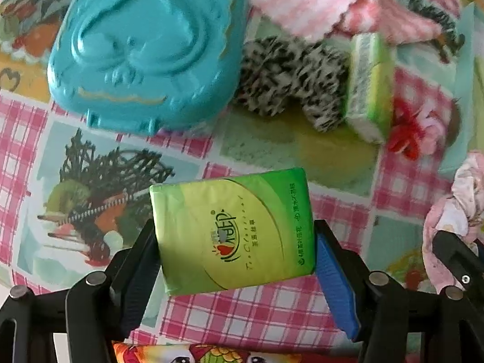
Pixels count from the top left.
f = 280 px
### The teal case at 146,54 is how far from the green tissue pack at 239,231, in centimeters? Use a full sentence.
A string stretched from the green tissue pack at 239,231 to the teal case at 146,54 would measure 7.3 centimeters.

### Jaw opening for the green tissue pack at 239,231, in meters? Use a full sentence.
To grasp the green tissue pack at 239,231, the gripper must open about 0.061 meters.

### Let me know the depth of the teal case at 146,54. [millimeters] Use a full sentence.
The z-distance from the camera to the teal case at 146,54 is 91 millimeters.

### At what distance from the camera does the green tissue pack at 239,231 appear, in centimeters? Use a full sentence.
The green tissue pack at 239,231 lies at roughly 10.1 centimeters from the camera.

